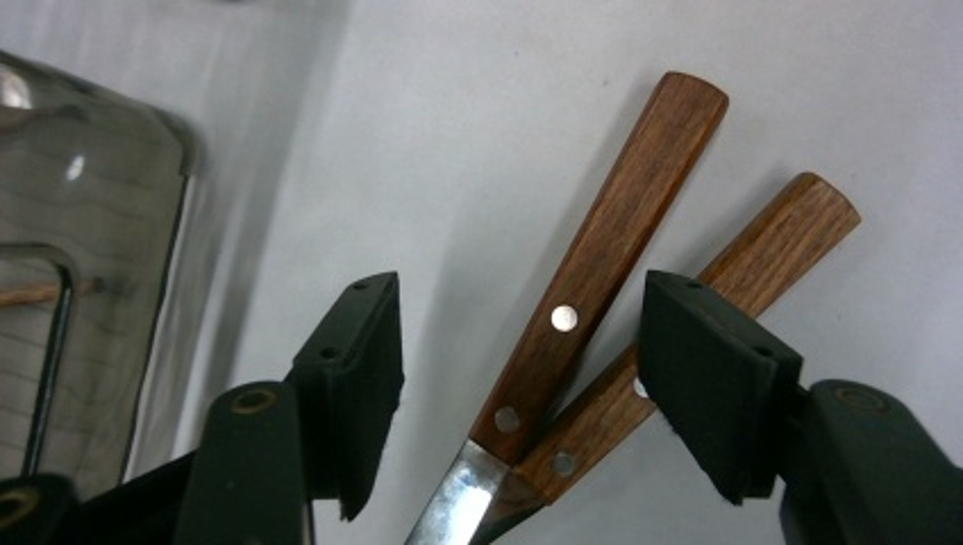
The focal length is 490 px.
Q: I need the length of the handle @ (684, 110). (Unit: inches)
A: 3.8
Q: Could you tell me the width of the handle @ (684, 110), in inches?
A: 0.5
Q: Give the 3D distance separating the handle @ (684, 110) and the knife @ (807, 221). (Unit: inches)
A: 1.4
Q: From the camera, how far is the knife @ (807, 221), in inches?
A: 4.3
